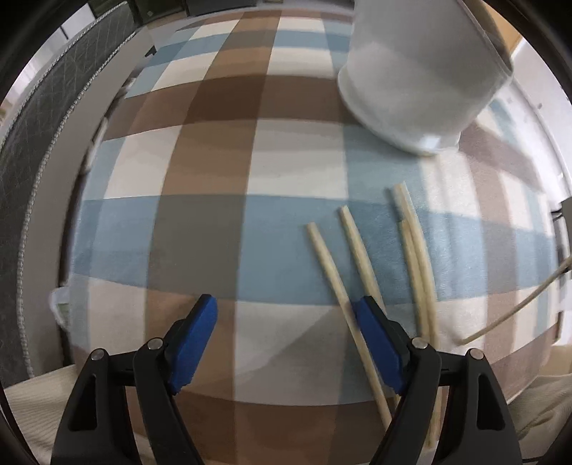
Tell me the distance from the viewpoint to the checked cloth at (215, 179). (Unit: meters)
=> 0.134 m.
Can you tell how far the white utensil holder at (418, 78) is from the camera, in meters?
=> 0.074 m.
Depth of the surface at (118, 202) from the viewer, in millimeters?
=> 132 mm.
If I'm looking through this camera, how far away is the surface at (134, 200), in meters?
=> 0.132 m.
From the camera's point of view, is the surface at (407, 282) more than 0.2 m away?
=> Nope.
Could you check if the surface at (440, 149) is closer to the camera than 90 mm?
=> Nope.
